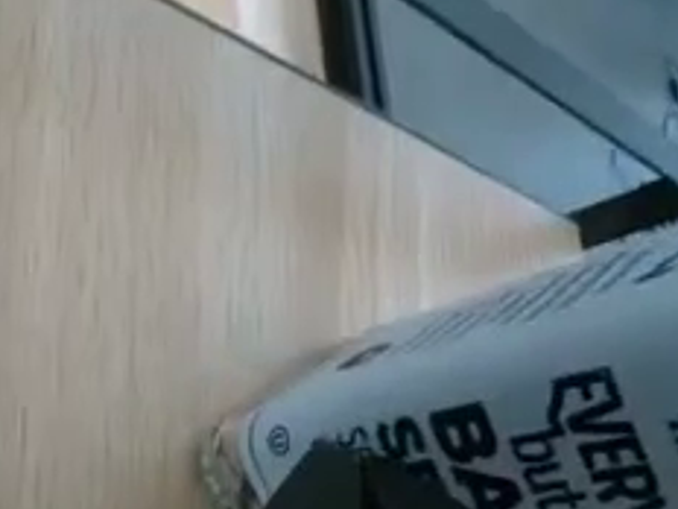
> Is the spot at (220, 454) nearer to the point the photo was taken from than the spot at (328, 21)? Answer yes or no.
Yes.
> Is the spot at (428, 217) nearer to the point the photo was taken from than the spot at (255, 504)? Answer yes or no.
No.
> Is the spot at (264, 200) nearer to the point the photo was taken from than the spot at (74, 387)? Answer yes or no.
No.
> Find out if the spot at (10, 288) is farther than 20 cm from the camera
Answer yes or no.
No.
